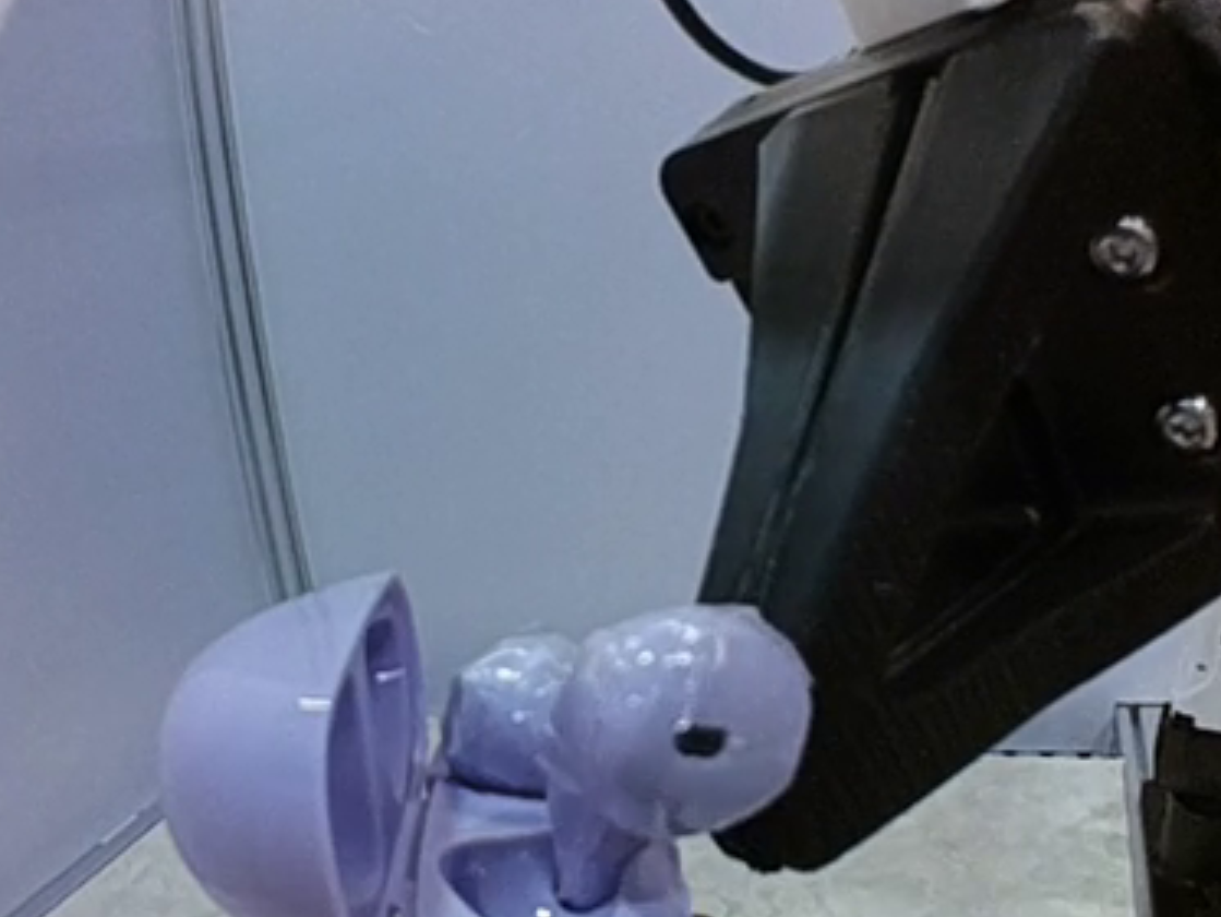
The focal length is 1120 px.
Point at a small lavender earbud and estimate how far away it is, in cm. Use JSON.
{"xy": [685, 705], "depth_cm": 6.9}
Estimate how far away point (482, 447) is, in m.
0.920
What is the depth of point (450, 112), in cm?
86.2
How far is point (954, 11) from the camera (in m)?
0.128
